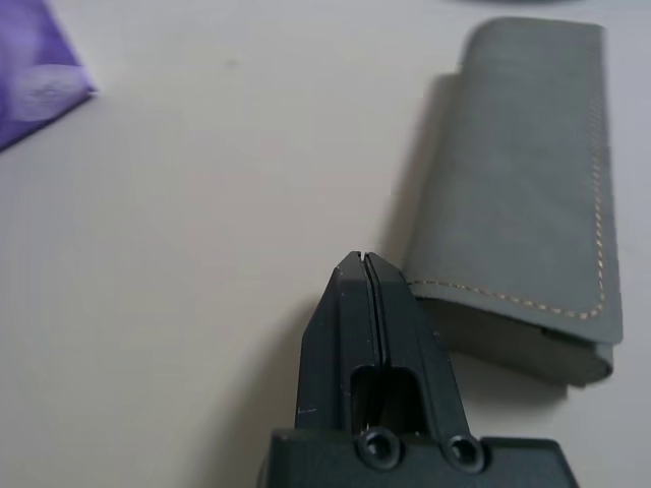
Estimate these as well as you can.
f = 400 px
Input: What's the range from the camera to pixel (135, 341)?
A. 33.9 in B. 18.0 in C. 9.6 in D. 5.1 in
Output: D.
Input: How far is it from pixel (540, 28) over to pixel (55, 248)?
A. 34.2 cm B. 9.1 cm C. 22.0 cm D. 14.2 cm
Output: C.
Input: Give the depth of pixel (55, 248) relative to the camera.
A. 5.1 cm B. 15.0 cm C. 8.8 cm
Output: B.
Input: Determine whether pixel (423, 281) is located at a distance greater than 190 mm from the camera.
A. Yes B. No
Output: B.
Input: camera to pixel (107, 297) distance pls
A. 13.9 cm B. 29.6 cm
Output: A.
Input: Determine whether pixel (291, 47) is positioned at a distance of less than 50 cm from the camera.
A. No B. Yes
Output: B.
